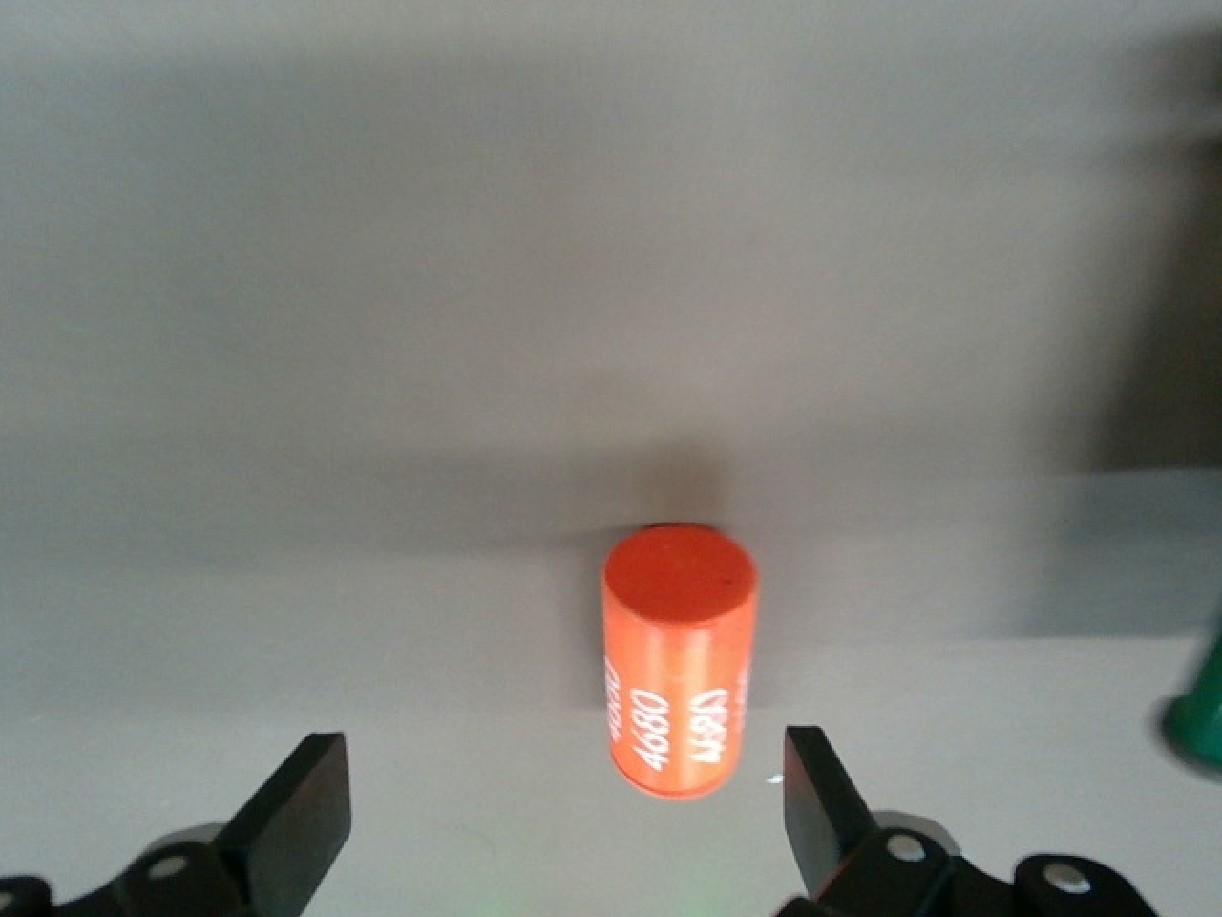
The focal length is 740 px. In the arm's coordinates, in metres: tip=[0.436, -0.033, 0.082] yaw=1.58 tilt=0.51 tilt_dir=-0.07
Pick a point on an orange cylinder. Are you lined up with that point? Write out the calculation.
Orange cylinder: pixel (680, 583)
Going straight down, the gripper lands at: (593, 507)
Error right in the picture ≈ 0.027 m
Error up in the picture ≈ -0.008 m
Picture right, in the arm's axes = (cos(yaw), sin(yaw)) = (cos(1.58), sin(1.58)) = (-0.009, 1.000)
Picture up, in the arm's axes = (-sin(yaw), cos(yaw)) = (-1.000, -0.009)
Move = error right × picture right + error up × picture up = 0.027 × (-0.009, 1.000) + (-0.008) × (-1.000, -0.009) = (0.008, 0.027) m
New position = tip + move = (0.436, -0.033) + (0.008, 0.027) = (0.444, -0.006) m
Length of the move = √(0.008² + 0.027²) = 0.028 m
Lined up (within 0.02 m)? 0.028 ≥ 0.02, so no
